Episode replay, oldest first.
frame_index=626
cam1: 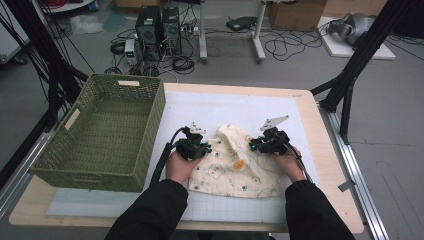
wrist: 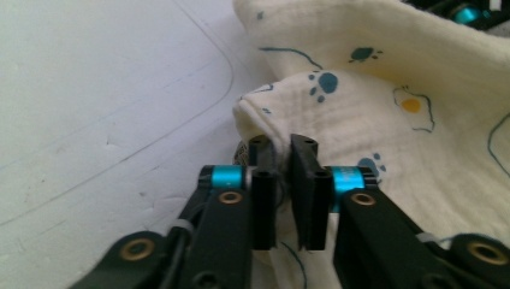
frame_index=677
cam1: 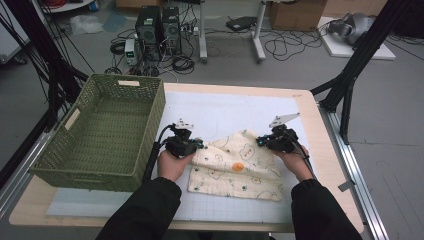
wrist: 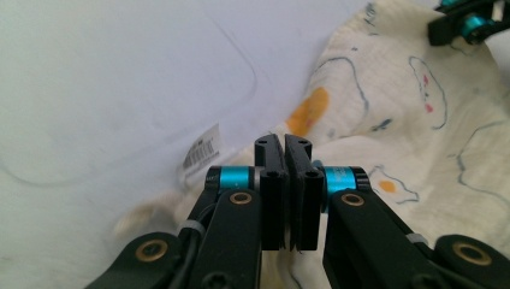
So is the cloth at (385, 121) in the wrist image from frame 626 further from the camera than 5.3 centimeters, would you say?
Yep.
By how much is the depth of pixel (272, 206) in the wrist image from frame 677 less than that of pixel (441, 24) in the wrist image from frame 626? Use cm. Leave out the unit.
3.2
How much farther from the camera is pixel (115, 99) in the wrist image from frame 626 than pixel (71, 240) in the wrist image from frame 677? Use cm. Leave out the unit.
2.1
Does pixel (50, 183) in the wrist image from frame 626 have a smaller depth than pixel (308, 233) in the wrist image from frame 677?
Nope.
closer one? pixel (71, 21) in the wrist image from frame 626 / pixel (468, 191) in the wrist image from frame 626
pixel (468, 191) in the wrist image from frame 626
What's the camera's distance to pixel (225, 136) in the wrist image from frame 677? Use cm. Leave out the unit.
15.0
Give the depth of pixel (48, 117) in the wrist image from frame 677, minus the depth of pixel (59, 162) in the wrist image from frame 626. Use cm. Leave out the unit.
2.1
